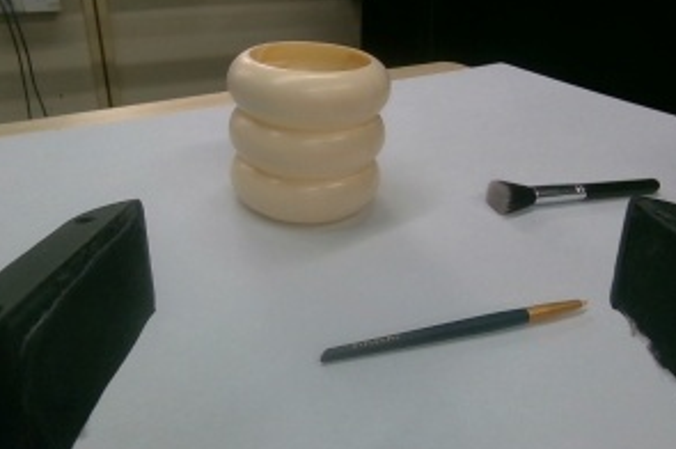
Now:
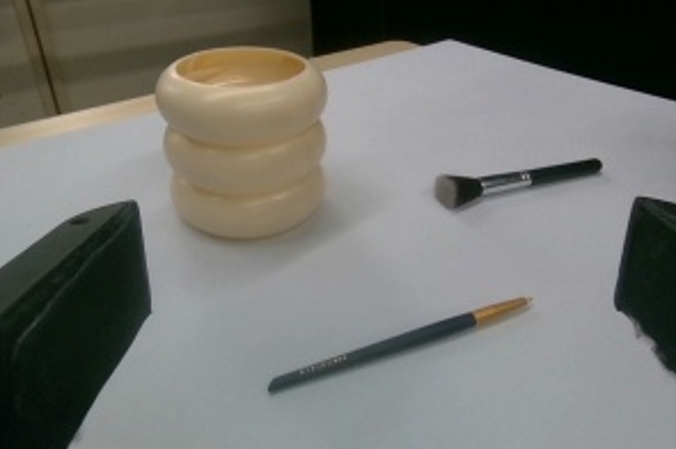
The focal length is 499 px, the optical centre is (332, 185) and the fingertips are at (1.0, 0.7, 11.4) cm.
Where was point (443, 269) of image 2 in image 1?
[495, 267]
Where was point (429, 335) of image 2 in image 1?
[482, 325]
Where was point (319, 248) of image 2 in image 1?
[371, 239]
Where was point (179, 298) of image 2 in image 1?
[234, 272]
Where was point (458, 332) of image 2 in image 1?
[511, 326]
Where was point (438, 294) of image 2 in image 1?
[489, 289]
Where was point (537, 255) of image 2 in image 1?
[591, 263]
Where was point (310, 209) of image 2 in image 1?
[364, 202]
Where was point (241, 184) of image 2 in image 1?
[301, 168]
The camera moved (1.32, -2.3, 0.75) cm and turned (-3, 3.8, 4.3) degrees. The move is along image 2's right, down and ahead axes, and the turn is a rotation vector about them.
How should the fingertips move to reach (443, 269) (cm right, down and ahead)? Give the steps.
In image 1: (495, 267)
Lens distortion: small
Without the rotation = (495, 267) rotated by (3, -3.8, -4.3) degrees = (463, 228)
Parallax in y = 228 − 269 = -41 px
Pixels from centre = 228 − 185 = 43 px
Depth = (focal length × move down − pixels from centre × move ahead) ÷ parallax = (499 × (-2.3) − 43 × 0.75) ÷ (-41) = (-1147.7 − 32.25) ÷ (-41) = -1179.95 ÷ (-41) = 28.8 cm
Right of the camera = (x − centre x) × depth ÷ focal length = (443 − 332) × 28.8 ÷ 499 = 6.4 cm
Down from the camera = (y − centre y) × depth ÷ focal length = (269 − 185) × 28.8 ÷ 499 = 4.8 cm
Offset = (right, down, depth) − fingertips = (6.4, 4.8, 28.8) − (1.0, 0.7, 11.4) = (5.4, 4.1, 17.4) cm
Between the fingers? no
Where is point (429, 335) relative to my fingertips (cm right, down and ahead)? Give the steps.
In image 1: (482, 325)
Lens distortion: small
Without the rotation = (482, 325) rotated by (3, -3.8, -4.3) degrees = (454, 285)
Parallax in y = 285 − 335 = -50 px
Pixels from centre = 285 − 185 = 100 px
Depth = (focal length × move down − pixels from centre × move ahead) ÷ parallax = (499 × (-2.3) − 100 × 0.75) ÷ (-50) = (-1147.7 − 75) ÷ (-50) = -1222.7 ÷ (-50) = 24.5 cm
Right of the camera = (x − centre x) × depth ÷ focal length = (429 − 332) × 24.5 ÷ 499 = 4.8 cm
Down from the camera = (y − centre y) × depth ÷ focal length = (335 − 185) × 24.5 ÷ 499 = 7.4 cm
Offset = (right, down, depth) − fingertips = (4.8, 7.4, 24.5) − (1.0, 0.7, 11.4) = (3.8, 6.7, 13.1) cm
Between the fingers? no
